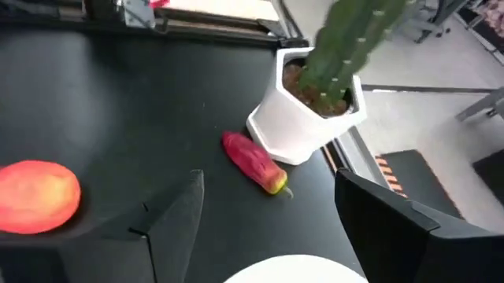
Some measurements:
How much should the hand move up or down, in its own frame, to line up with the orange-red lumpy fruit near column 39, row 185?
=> 6.7 centimetres down
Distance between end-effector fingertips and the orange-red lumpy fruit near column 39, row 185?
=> 24.4 centimetres
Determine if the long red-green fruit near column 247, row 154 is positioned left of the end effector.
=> Yes
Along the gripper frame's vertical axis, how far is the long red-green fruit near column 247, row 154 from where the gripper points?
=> 9.6 centimetres down
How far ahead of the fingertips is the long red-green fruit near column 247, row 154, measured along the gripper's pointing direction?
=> 24.8 centimetres
